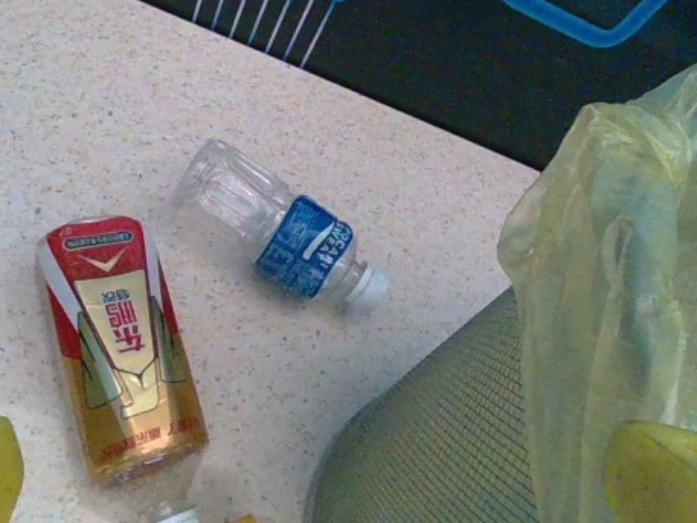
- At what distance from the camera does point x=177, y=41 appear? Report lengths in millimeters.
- Approximately 512 millimeters.
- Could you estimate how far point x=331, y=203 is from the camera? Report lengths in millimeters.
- Approximately 499 millimeters.
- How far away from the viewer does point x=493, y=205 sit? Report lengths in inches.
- Approximately 23 inches.
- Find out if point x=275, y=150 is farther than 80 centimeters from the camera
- Nope.
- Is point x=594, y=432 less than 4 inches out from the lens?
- Nope.
